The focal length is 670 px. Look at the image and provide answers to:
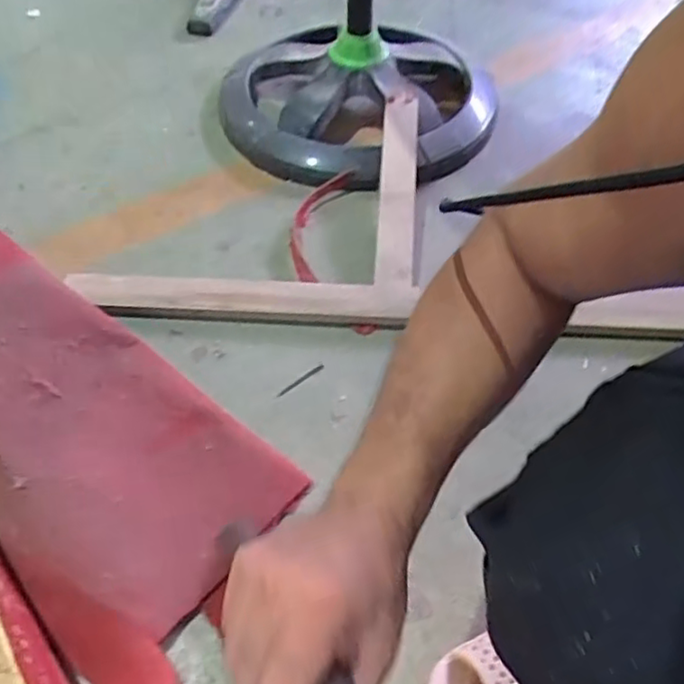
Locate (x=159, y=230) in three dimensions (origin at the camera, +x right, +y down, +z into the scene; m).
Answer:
(-0.282, -0.172, 1.039)

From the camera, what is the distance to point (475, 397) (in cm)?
40.5

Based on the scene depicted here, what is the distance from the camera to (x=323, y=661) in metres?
0.314

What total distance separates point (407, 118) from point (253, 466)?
1.952 feet

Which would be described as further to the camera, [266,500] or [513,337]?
[266,500]

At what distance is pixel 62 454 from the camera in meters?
0.649

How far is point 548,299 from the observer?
1.352 ft

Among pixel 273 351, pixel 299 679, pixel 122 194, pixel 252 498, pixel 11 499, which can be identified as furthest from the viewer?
pixel 122 194

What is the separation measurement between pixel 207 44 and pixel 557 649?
153.1 cm

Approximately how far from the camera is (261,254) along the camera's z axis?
3.205 ft

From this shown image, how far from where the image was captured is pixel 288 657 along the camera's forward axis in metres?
0.313

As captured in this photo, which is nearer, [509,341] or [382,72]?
[509,341]

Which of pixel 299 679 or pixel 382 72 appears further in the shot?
pixel 382 72

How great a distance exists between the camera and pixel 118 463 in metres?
0.670

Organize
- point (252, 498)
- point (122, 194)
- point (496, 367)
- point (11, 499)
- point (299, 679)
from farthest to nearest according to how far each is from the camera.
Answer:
point (122, 194) > point (252, 498) > point (11, 499) > point (496, 367) > point (299, 679)

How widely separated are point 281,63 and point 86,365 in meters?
0.725

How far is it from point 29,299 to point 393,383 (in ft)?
1.515

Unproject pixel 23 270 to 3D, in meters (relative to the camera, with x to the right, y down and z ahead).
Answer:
(-0.337, -0.076, 0.711)

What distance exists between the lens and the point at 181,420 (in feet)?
2.379

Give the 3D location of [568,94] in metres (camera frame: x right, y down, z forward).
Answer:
(0.401, -0.439, 1.191)

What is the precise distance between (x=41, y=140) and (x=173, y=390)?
2.112 feet

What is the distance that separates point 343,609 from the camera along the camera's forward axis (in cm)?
32.4

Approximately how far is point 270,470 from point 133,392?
0.169 metres
